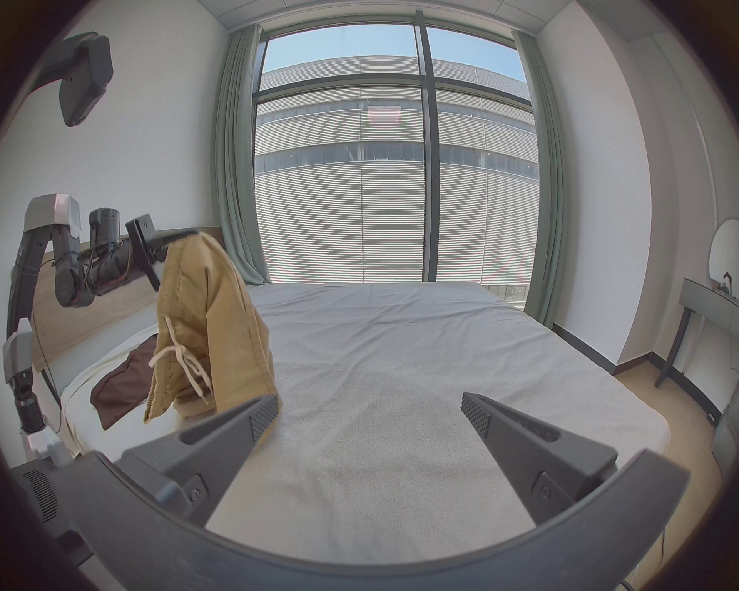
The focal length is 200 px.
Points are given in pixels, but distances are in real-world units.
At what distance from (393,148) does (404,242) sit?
0.75 m

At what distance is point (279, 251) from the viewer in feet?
4.90

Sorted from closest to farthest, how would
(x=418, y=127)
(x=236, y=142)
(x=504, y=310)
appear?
(x=504, y=310)
(x=236, y=142)
(x=418, y=127)

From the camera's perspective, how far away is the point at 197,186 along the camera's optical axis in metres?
1.06

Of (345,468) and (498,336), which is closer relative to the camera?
(345,468)

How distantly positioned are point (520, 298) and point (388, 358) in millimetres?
1576

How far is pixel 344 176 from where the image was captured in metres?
1.37

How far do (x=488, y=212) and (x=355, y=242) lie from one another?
3.497ft

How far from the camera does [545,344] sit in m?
0.58

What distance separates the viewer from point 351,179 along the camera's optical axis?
1.38 m

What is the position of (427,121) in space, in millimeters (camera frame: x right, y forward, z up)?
(432, 1153, 1293)

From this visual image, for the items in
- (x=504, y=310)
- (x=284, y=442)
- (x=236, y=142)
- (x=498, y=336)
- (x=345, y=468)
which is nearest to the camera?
(x=345, y=468)

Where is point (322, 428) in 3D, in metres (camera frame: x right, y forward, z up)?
(-0.093, 0.350, -0.267)

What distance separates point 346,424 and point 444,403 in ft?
0.71

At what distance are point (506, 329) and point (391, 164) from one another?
135.9 cm

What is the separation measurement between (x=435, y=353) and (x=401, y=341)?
0.12 m

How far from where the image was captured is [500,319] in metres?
0.81

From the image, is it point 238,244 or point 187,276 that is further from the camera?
point 238,244

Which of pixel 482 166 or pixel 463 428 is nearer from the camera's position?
pixel 463 428

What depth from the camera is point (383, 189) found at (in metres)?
1.40

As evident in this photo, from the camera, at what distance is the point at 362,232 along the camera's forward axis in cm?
148.8

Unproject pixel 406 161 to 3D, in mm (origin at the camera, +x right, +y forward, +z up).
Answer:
(284, 1343, 1027)

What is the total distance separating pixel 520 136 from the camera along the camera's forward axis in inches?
44.10
